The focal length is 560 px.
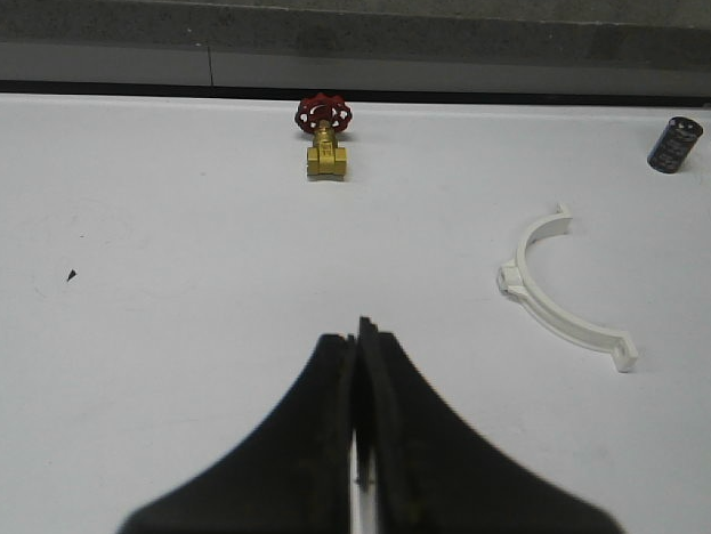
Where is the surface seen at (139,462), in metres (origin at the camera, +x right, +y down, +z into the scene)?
(-0.121, 0.109, 0.320)

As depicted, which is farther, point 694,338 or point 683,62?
point 683,62

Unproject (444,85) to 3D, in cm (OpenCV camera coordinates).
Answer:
(9.3, -19.0, 57.6)

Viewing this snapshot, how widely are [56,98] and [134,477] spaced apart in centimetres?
38.9

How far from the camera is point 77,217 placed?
43.7 centimetres

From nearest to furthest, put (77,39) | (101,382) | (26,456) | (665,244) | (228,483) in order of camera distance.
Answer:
(228,483)
(26,456)
(101,382)
(665,244)
(77,39)

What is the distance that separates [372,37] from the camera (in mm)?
523

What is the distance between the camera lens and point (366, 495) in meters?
0.154

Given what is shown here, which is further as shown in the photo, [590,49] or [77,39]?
[590,49]

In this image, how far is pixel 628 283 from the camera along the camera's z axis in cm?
43.8

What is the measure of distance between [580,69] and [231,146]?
36.5 centimetres

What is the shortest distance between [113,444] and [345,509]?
11.91 inches

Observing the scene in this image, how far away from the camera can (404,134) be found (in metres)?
0.545

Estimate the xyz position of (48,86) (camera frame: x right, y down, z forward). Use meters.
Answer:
(-0.297, -0.175, 0.538)

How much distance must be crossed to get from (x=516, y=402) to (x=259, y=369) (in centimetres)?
16.6

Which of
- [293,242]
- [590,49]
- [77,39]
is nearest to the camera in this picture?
[293,242]

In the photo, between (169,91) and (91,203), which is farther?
(169,91)

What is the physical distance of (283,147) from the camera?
51.6 centimetres

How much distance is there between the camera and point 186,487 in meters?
0.066

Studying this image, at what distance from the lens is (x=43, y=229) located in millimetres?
425

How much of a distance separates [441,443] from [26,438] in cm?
32.3

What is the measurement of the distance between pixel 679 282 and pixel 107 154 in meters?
0.484

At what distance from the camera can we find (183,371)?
359 mm
